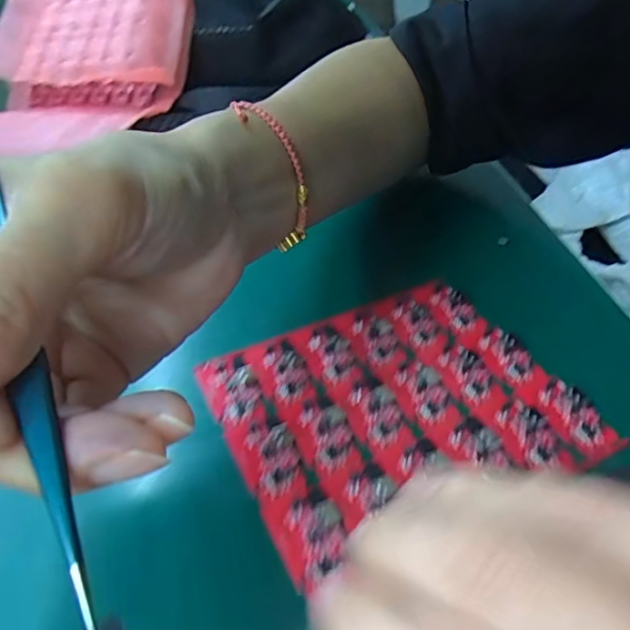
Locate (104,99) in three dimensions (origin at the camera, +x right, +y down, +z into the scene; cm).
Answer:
(-18.8, -19.2, 48.3)

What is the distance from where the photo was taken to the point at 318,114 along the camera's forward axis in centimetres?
23.9

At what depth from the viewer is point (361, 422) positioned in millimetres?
210

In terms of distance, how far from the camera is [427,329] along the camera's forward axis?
25.1cm

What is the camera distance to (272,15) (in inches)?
19.64

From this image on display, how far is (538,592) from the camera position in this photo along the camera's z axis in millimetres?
75

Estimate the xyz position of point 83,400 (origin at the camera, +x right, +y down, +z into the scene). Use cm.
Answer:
(-6.5, 2.4, 15.0)

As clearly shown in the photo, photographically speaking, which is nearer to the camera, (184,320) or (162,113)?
(184,320)

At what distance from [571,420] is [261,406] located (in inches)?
4.72

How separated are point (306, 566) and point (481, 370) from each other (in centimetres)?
11.1

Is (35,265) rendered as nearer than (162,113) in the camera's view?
Yes

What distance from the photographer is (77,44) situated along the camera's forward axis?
471 millimetres

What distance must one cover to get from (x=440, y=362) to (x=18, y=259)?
6.85 inches

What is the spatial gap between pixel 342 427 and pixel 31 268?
13.3 cm

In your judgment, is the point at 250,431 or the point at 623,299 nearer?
the point at 250,431

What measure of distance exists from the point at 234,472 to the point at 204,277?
74 millimetres

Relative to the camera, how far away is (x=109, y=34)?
0.466 metres

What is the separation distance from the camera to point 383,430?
207 mm

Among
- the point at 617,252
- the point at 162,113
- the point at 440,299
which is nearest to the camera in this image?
the point at 440,299

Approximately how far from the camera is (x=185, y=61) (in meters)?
0.464

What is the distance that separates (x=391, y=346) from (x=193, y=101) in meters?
0.335

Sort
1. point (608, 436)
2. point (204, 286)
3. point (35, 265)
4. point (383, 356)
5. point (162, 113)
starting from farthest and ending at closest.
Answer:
point (162, 113) > point (383, 356) > point (608, 436) > point (204, 286) > point (35, 265)

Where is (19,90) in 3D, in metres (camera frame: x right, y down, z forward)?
(-0.264, -0.200, 0.483)
